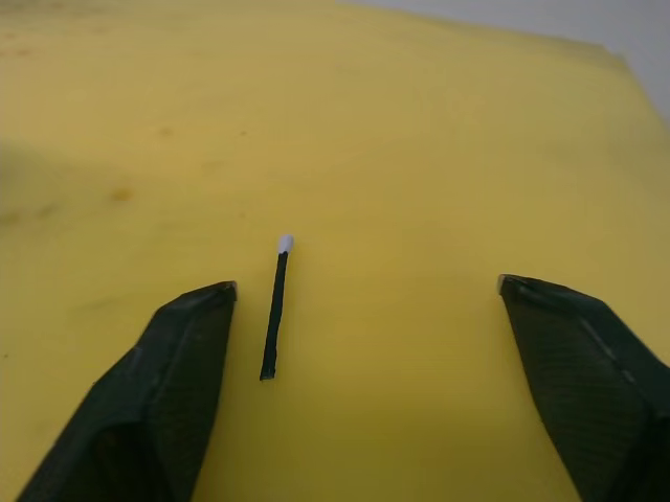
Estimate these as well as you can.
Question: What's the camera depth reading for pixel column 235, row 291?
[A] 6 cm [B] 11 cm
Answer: B

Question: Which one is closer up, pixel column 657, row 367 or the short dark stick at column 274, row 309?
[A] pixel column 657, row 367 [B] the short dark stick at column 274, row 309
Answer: A

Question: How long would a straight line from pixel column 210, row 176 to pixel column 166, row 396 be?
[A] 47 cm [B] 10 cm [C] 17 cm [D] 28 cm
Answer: B

